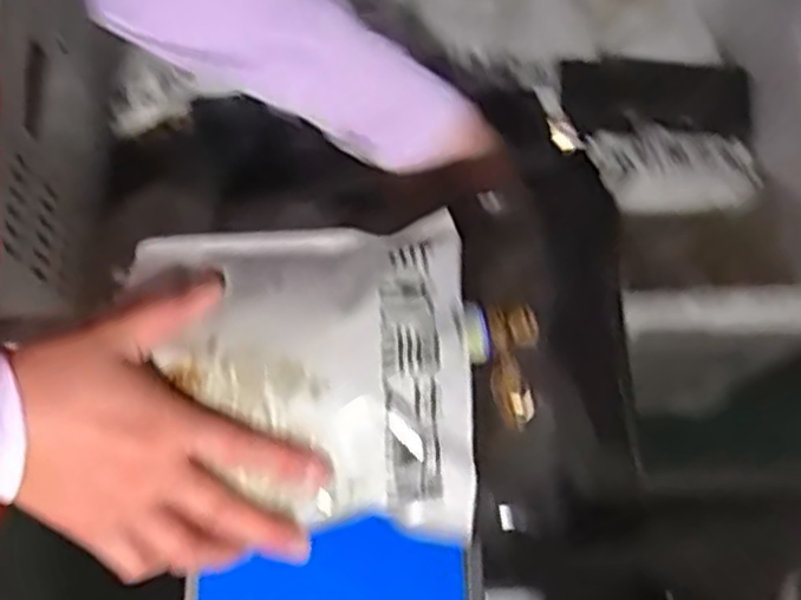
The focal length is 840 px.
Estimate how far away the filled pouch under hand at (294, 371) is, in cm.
41.3
